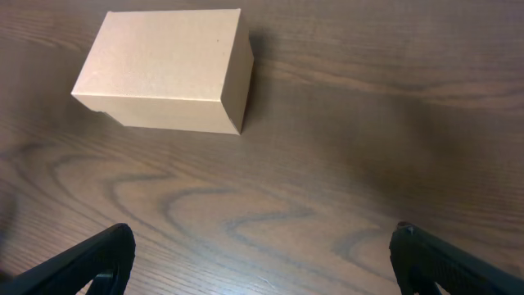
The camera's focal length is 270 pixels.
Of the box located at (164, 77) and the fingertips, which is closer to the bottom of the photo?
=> The fingertips.
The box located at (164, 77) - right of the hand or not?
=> No.
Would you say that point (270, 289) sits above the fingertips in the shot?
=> No.
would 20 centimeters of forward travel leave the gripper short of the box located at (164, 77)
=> Yes.
